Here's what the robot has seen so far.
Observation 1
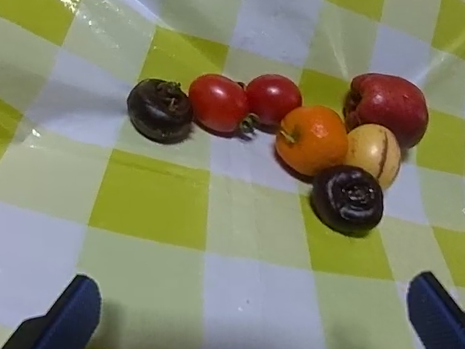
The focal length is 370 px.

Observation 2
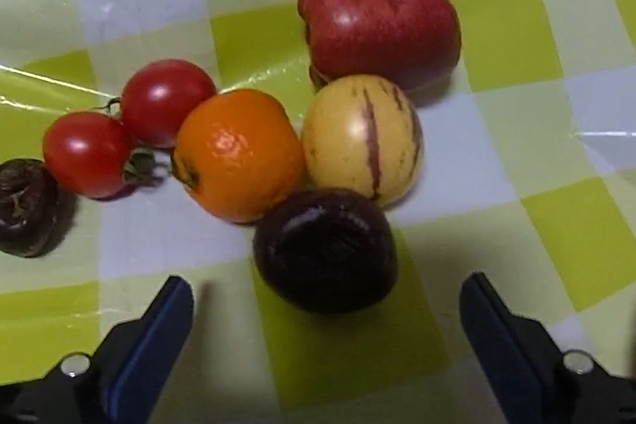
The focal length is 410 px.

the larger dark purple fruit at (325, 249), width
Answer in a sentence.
It's about 42 mm across.

